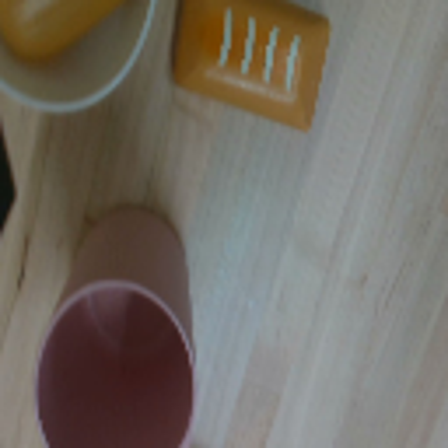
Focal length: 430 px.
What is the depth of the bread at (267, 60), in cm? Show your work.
Physical size ~ 9.0 cm
Edges: (177, 42), (321, 71)
Size in the image = sqrt((321 - 177)**2 + (71 - 42)**2) = 147 px
Depth = focal length * physical size / size in the image = 430 * 9.0 / 147 = 26.3 cm
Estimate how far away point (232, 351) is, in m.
0.326
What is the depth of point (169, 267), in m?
0.251
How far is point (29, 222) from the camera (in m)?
0.292
